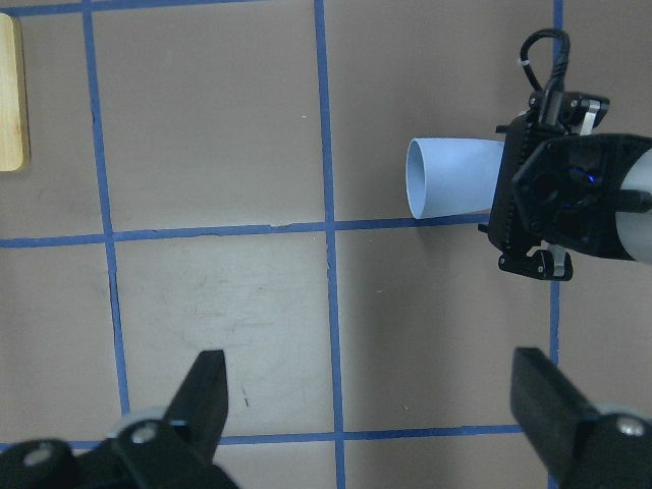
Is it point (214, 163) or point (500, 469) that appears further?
point (500, 469)

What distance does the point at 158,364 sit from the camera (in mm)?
526

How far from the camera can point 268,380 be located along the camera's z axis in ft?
1.729

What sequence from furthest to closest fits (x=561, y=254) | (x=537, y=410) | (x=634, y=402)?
1. (x=634, y=402)
2. (x=561, y=254)
3. (x=537, y=410)

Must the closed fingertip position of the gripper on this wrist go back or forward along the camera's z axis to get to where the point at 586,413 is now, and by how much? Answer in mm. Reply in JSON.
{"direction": "back", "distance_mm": 52}

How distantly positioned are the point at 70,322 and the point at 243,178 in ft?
0.818

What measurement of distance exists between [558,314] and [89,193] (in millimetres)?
519

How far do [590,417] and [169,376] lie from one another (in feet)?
1.630

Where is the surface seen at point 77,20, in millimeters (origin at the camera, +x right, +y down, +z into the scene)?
(-263, -228, 486)

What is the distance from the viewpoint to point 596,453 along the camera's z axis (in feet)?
0.293

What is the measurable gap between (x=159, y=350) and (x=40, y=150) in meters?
0.248

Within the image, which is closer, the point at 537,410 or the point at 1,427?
the point at 537,410

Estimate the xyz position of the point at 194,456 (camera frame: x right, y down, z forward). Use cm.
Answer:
(-2.6, 3.9, 8.7)

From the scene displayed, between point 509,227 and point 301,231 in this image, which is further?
point 301,231

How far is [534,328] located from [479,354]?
0.214 feet

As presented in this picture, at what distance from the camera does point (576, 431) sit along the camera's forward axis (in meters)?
0.107

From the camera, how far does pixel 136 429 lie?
0.098m

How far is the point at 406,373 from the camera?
20.63 inches

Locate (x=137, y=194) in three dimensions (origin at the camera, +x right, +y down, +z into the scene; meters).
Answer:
(-0.209, -0.052, 0.506)

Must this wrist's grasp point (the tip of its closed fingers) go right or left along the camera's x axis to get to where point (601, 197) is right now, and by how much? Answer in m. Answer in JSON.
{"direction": "right", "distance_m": 0.132}

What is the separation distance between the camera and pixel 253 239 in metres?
0.510

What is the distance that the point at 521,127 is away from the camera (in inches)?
13.52

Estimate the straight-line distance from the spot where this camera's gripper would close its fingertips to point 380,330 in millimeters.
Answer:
366

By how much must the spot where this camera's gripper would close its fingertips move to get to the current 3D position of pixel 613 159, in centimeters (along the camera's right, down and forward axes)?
(13.5, -8.2, 9.0)

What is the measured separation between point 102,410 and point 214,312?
17.2 centimetres

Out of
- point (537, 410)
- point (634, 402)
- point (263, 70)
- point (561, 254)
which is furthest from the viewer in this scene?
point (634, 402)

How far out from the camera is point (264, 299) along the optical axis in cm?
51.7
